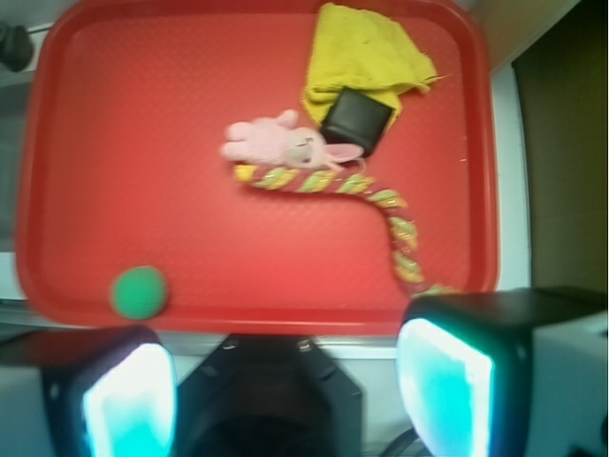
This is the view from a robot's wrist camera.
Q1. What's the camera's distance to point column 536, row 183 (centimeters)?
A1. Approximately 26.8 centimeters.

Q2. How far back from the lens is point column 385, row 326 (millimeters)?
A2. Around 245 millimeters.

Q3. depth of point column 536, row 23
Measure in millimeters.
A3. 204 millimeters or so.

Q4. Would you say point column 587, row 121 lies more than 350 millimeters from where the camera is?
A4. No

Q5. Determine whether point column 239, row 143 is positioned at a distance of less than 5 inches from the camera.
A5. No

